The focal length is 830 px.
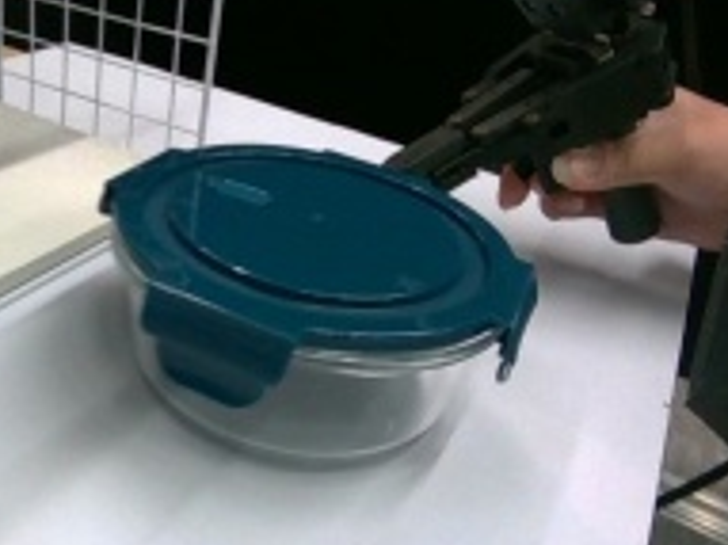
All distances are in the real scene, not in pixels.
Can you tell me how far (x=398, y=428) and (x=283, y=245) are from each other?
0.08 meters

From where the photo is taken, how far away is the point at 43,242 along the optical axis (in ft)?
1.16

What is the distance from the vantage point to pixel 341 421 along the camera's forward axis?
289 millimetres

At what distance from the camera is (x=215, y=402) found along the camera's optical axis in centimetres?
28.2

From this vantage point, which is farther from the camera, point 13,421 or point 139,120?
point 139,120

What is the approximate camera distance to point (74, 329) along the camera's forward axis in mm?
327

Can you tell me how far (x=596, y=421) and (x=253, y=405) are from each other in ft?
0.49

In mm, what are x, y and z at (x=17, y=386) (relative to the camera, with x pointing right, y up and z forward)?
(-127, -43, 289)

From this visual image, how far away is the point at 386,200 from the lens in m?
0.34

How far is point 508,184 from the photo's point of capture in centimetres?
42.9

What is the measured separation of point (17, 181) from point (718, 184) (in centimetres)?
33.6

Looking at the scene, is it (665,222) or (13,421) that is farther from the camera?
(665,222)

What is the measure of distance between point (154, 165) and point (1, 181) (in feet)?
0.40

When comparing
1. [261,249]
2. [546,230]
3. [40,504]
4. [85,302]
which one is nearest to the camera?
[40,504]

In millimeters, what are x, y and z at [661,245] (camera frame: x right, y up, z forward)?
(173, 17, 535)

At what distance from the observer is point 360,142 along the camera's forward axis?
0.58m

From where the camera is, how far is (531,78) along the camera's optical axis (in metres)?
0.41

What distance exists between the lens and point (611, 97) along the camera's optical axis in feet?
1.23

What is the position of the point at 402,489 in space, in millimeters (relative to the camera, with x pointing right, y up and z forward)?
(11, -74, 296)

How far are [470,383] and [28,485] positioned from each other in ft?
0.61

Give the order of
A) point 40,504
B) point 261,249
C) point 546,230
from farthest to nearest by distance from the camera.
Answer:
point 546,230
point 261,249
point 40,504

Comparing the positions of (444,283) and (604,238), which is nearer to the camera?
(444,283)

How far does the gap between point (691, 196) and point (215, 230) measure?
0.24 m
